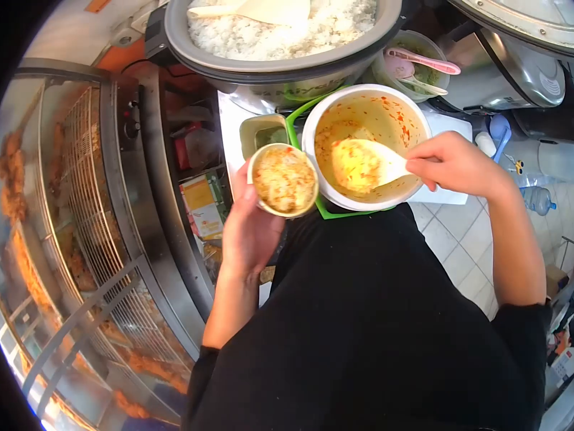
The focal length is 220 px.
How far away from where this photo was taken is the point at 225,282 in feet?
0.982

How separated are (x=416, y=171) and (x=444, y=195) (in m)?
0.515

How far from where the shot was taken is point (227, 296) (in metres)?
0.306

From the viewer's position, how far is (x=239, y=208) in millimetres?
242

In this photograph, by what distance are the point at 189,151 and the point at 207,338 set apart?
1095mm

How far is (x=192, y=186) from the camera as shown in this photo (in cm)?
119.4

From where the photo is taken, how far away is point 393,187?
37.4cm

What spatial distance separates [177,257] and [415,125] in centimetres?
73.4

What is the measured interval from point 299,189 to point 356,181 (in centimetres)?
8.2

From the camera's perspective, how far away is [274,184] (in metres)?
0.261

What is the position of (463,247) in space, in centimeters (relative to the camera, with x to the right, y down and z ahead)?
(153.7, 27.6, 146.6)

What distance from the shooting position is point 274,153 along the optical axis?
279 millimetres

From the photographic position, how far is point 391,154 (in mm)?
269

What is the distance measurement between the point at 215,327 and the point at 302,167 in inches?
11.85

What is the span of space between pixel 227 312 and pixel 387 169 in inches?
12.63

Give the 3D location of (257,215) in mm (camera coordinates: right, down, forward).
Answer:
(-38, 0, 286)

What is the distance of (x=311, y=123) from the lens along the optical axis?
1.043 feet

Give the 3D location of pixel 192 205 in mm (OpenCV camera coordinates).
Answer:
(-559, -60, 1221)
